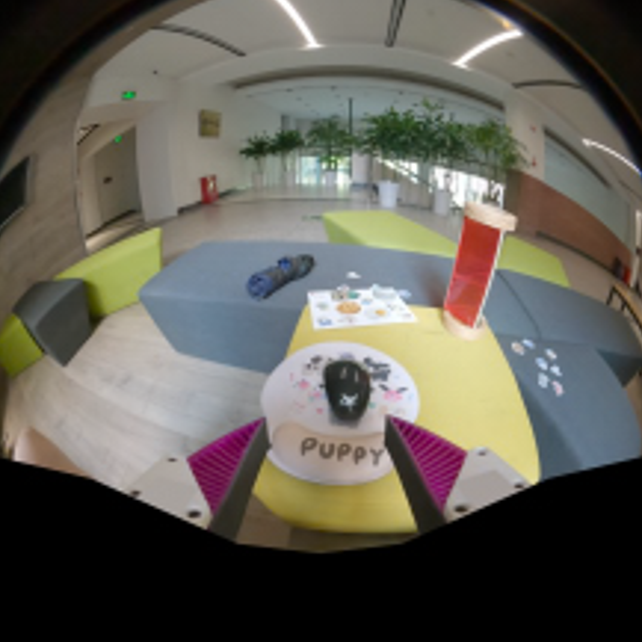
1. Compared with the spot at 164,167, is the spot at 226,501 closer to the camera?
Yes.
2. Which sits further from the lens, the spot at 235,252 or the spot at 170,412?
The spot at 235,252.
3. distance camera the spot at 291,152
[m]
5.251 m.
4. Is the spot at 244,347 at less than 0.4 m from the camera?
No.
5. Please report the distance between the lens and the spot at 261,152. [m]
5.251 m.
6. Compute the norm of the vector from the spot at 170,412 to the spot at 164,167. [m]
4.653 m.
